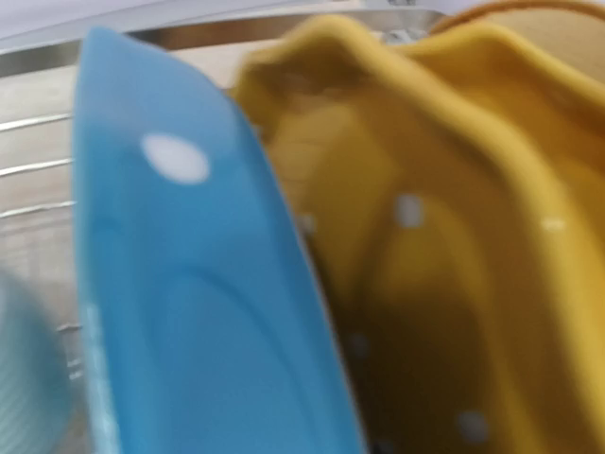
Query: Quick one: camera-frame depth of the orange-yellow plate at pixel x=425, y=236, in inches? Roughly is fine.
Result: 4
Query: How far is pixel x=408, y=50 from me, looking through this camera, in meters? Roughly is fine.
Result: 0.13
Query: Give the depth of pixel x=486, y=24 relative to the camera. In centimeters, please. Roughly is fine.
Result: 11
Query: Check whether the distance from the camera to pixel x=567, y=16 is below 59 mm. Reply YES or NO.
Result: NO
